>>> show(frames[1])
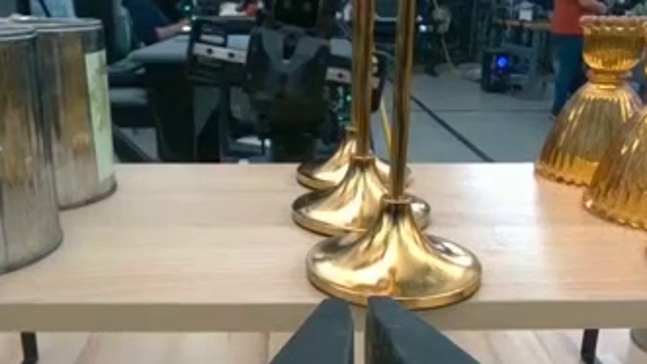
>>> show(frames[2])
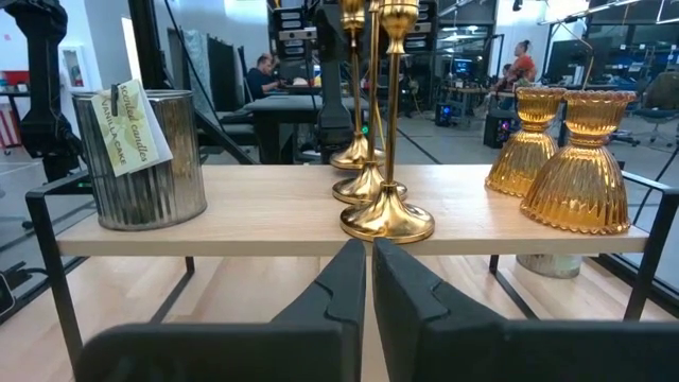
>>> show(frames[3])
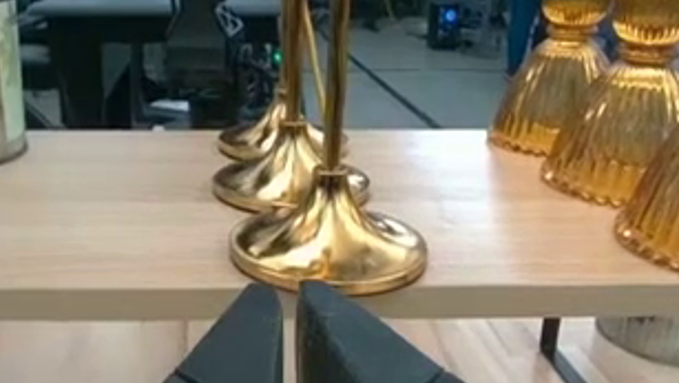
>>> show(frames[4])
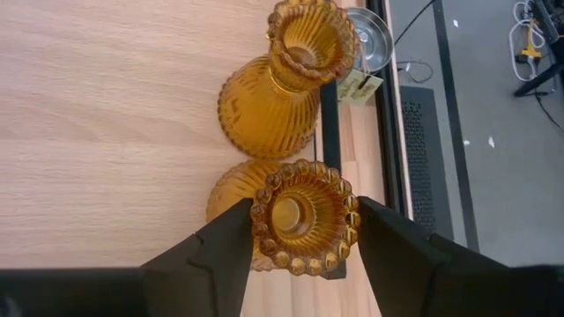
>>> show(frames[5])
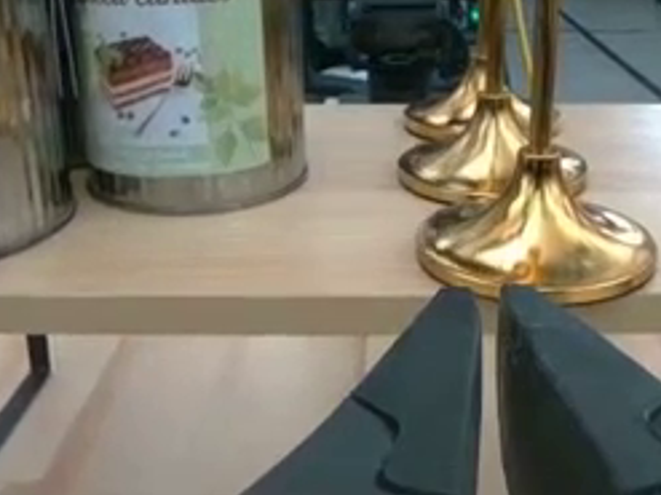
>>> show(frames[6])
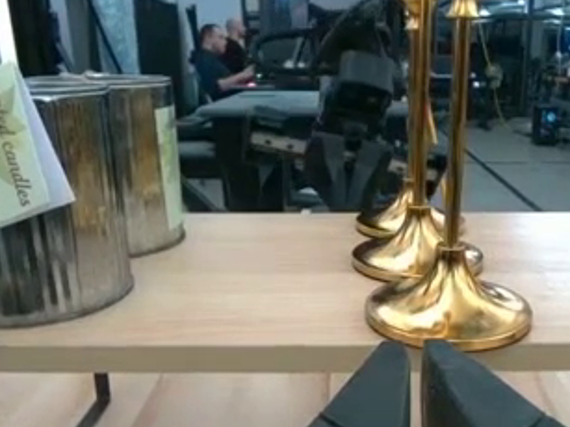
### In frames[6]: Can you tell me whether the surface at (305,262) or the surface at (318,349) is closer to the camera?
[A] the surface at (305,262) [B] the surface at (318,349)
B

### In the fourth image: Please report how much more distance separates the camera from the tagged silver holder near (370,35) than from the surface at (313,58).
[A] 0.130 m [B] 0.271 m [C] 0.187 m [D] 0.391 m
C

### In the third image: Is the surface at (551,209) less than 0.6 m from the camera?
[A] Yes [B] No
A

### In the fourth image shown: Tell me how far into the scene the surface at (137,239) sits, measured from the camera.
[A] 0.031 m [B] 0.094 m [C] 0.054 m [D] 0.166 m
D

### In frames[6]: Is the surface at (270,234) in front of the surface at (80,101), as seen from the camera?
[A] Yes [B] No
B

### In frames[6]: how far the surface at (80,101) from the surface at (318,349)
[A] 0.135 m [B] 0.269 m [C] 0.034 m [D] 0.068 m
A

